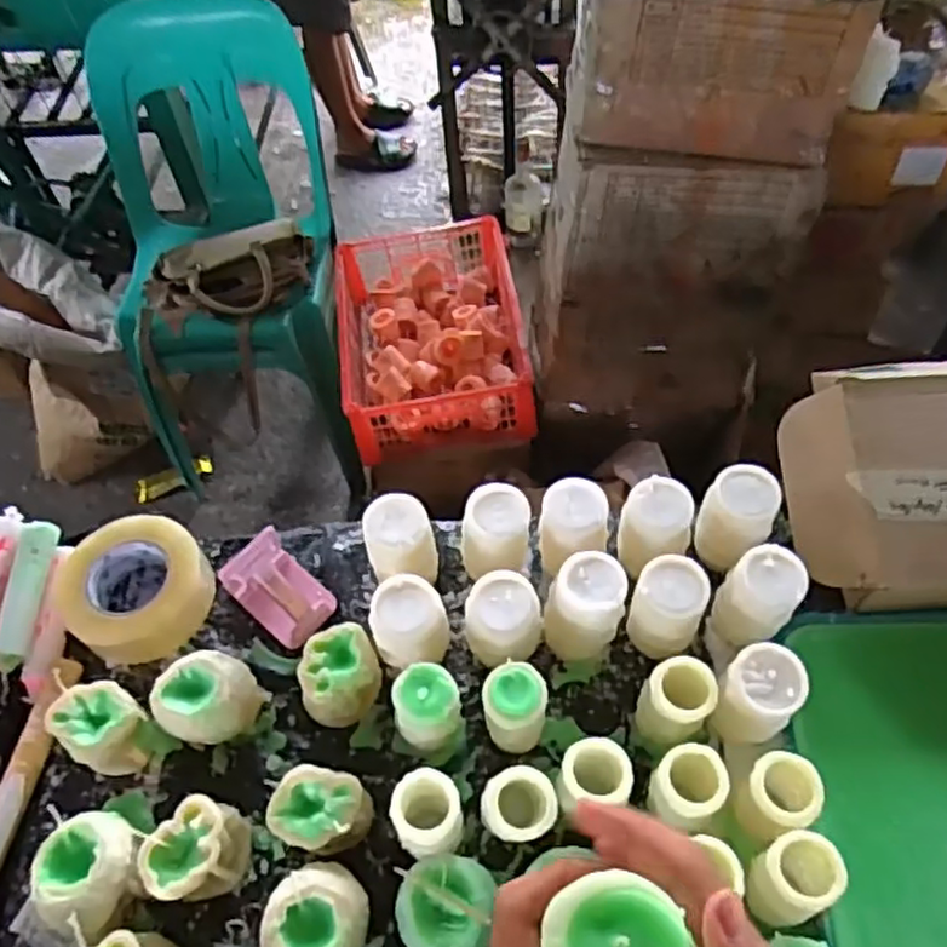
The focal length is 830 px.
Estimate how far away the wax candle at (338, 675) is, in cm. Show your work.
Edge pixels: (340, 623), (340, 728)
Physical span ≈ 9.3 cm
Span in the image = 728 − 623 = 105 px
Distance from the camera = focal length × physical span / span in the image = 830 × 9.3 / 105 = 73.5 cm
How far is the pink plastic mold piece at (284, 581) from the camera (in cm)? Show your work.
Edge pixels: (241, 549), (315, 632)
Physical span ≈ 10.4 cm
Span in the image = √((315 − 241)² + (632 − 549)²) = 111 px
Distance from the camera = focal length × physical span / span in the image = 830 × 10.4 / 111 = 77.8 cm
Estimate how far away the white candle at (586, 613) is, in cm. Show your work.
Edge pixels: (583, 551), (583, 661)
Physical span ≈ 9.8 cm
Span in the image = 661 − 551 = 110 px
Distance from the camera = focal length × physical span / span in the image = 830 × 9.8 / 110 = 73.9 cm
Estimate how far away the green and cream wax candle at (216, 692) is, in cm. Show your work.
Edge pixels: (148, 697), (268, 697)
Physical span ≈ 10.5 cm
Span in the image = 268 − 148 = 120 px
Distance from the camera = focal length × physical span / span in the image = 830 × 10.5 / 120 = 72.6 cm
